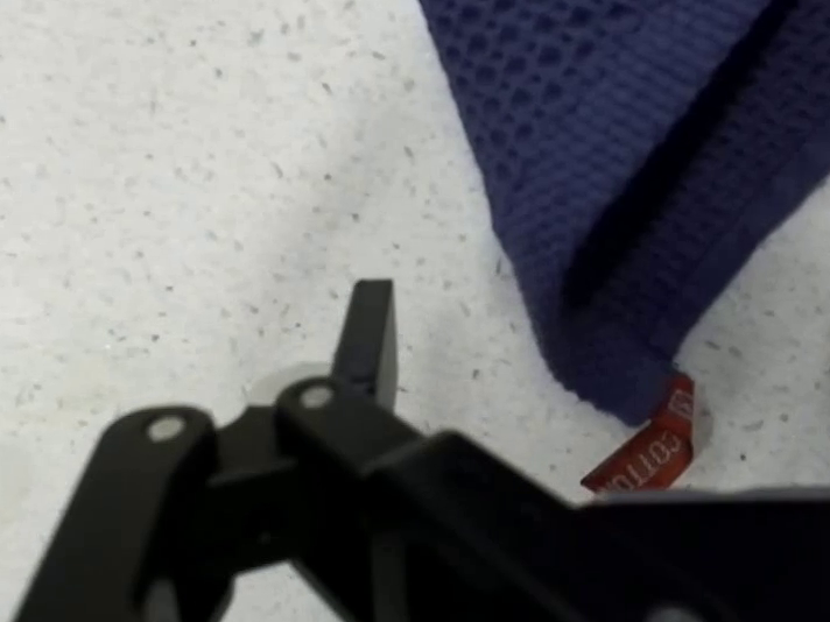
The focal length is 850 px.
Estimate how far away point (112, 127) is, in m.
0.207
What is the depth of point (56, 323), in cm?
23.6
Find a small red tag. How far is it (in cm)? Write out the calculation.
Pixel: (649, 450)
Edges: (638, 432), (683, 472)
Apparent size = √((683 − 638)² + (472 − 432)²) = 60 px
Real size ≈ 1.4 cm
Distance from the camera = focal length × real size / apparent size = 850 × 1.4 / 60 = 19.8 cm
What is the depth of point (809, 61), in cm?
15.4
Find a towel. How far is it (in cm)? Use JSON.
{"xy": [549, 35], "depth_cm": 15.0}
